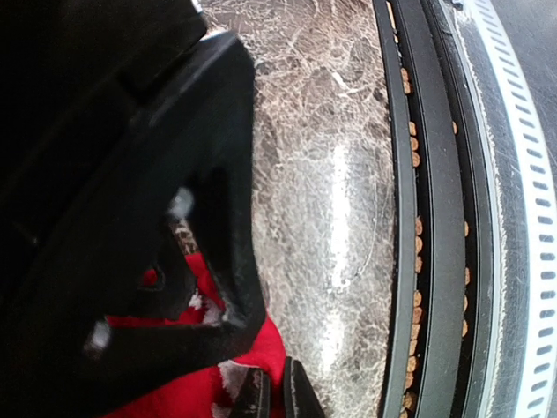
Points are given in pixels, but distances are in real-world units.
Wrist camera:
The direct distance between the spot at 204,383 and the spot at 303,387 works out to 0.044 m.
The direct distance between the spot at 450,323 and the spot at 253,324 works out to 0.093 m.
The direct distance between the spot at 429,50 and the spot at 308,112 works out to 0.101 m.
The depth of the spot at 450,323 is 0.117 m.
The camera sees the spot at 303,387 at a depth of 0.068 m.
